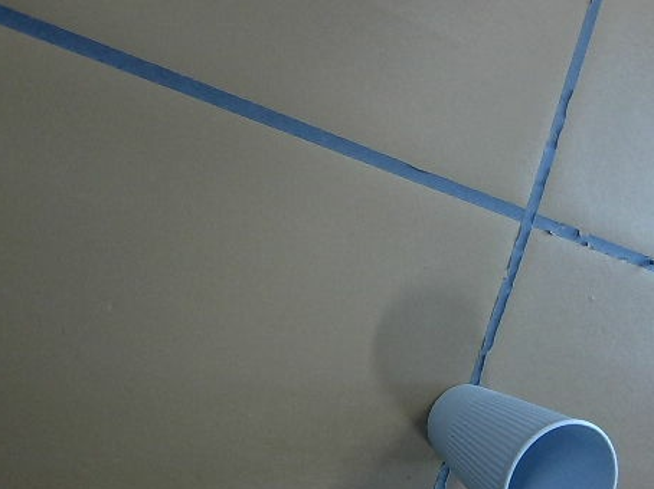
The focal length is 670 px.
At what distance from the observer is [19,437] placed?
0.378 metres

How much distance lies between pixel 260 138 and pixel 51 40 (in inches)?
4.93

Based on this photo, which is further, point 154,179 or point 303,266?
point 303,266

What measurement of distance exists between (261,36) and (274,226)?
114 mm

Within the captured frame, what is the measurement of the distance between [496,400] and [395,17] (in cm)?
25.6

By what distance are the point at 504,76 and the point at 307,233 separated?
0.178 metres

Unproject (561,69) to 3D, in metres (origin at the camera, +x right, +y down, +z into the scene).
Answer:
(0.168, -0.126, 0.479)

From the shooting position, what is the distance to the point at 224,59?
39.4cm

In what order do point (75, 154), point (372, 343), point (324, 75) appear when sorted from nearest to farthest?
point (75, 154), point (324, 75), point (372, 343)

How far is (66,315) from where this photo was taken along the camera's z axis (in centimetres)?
37.9

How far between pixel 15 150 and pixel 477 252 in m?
0.301

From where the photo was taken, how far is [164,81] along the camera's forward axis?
0.383m

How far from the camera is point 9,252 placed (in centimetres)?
36.5

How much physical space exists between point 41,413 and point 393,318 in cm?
22.5

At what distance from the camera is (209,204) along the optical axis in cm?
40.1

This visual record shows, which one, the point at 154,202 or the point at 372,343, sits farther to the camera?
the point at 372,343

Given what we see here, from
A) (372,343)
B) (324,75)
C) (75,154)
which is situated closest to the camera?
(75,154)

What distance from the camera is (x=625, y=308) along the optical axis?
1.732ft

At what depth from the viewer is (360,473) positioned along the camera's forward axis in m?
0.459

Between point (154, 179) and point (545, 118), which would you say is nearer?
point (154, 179)

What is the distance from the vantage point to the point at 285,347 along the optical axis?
429mm

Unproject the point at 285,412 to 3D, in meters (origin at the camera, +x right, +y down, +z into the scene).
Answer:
(-0.027, 0.109, 0.434)

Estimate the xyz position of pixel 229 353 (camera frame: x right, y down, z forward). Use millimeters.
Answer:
(-60, 68, 416)
